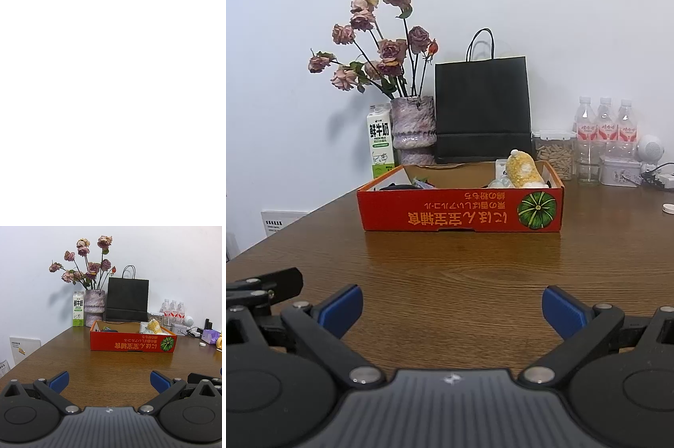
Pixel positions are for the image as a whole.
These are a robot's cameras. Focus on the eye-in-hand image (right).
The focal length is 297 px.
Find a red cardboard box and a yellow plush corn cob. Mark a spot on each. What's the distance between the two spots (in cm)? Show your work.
Red cardboard box: pixel (461, 211), depth ≈ 45.4 cm
Yellow plush corn cob: pixel (523, 170), depth ≈ 50.6 cm
Difference across the image ≈ 13.3 cm
Depth difference = 50.6 - 45.4 = 5.2 cm
Distance = √(difference across the image² + depth difference²) = √(13.3² + 5.2²) = 14.3 cm
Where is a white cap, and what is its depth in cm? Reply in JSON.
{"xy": [671, 208], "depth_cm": 48.0}
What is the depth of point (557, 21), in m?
0.69
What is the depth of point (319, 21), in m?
0.87
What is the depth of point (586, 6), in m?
0.64
